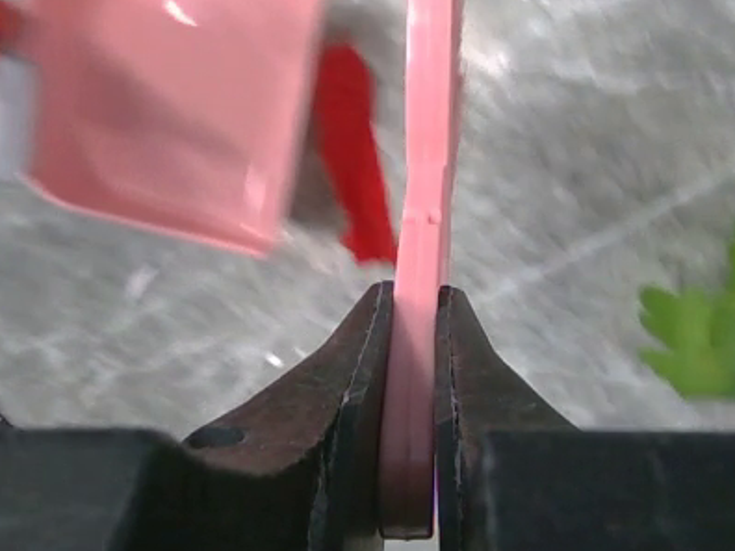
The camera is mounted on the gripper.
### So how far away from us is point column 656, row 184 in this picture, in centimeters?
33.6 cm

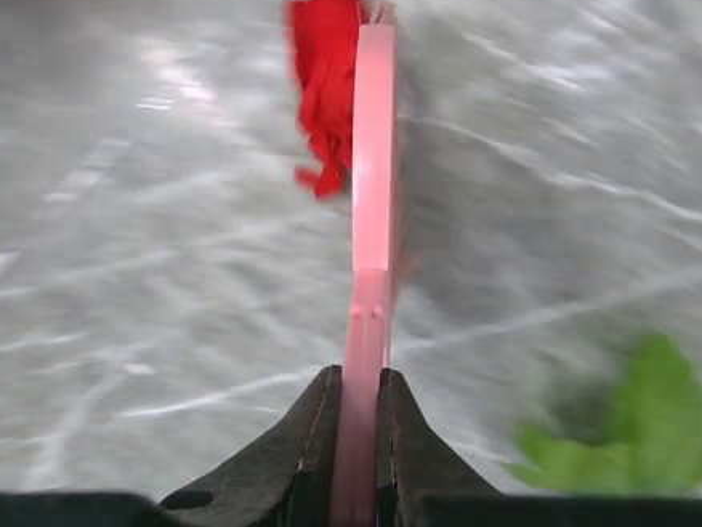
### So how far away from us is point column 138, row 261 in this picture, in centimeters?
30.9 cm

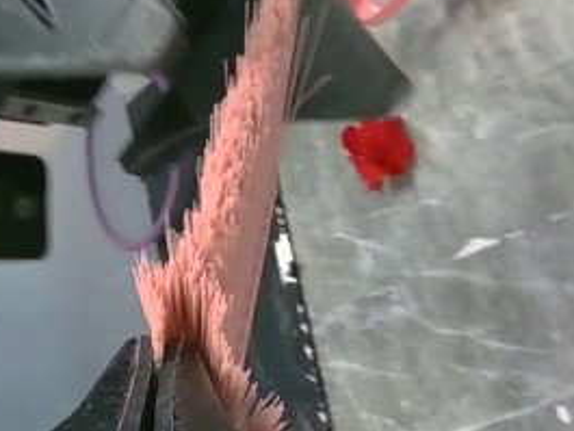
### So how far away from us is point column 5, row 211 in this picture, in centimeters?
30.3 cm

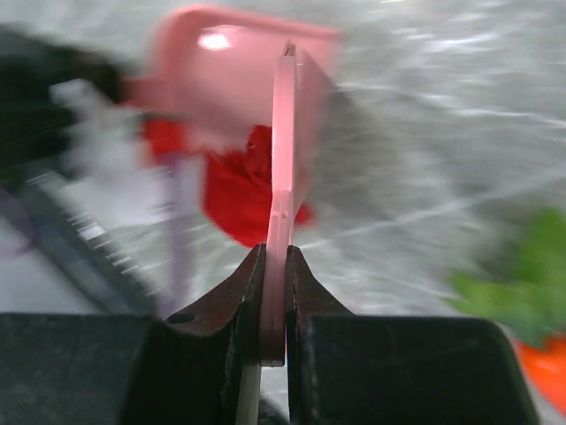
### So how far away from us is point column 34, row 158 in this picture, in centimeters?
19.0 cm

